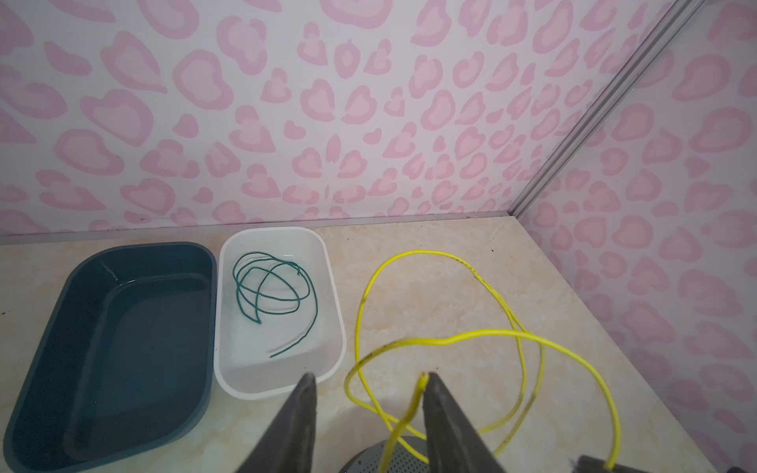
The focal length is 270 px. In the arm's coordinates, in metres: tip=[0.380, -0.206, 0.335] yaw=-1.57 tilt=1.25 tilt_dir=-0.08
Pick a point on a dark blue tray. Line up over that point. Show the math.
Dark blue tray: pixel (122, 348)
Spot straight below the gripper: below the picture
Offset right in the picture ≈ -0.252 m
Offset up in the picture ≈ 0.120 m
Picture right, in the arm's axes = (cos(yaw), sin(yaw)) = (cos(-1.57), sin(-1.57)) = (0.001, -1.000)
Picture up, in the arm's axes = (-sin(yaw), cos(yaw)) = (1.000, 0.001)
Move = offset right × picture right + offset up × picture up = -0.252 × (0.001, -1.000) + 0.120 × (1.000, 0.001) = (0.120, 0.252) m
Target = tip + move = (0.380, -0.206) + (0.120, 0.252) = (0.500, 0.046) m
Distance to move = √(0.120² + 0.252²) = 0.279 m
Already lined up (within 0.02 m)? 0.279 ≥ 0.02, so no
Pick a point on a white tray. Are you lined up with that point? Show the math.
White tray: pixel (282, 231)
Spot straight below the gripper: below the picture
Offset right in the picture ≈ -0.085 m
Offset up in the picture ≈ 0.302 m
Picture right, in the arm's axes = (cos(yaw), sin(yaw)) = (cos(-1.57), sin(-1.57)) = (0.001, -1.000)
Picture up, in the arm's axes = (-sin(yaw), cos(yaw)) = (1.000, 0.001)
Move = offset right × picture right + offset up × picture up = -0.085 × (0.001, -1.000) + 0.302 × (1.000, 0.001) = (0.302, 0.085) m
Target = tip + move = (0.380, -0.206) + (0.302, 0.085) = (0.682, -0.121) m
Distance to move = √(0.302² + 0.085²) = 0.314 m
Lined up (within 0.02 m)? 0.314 ≥ 0.02, so no
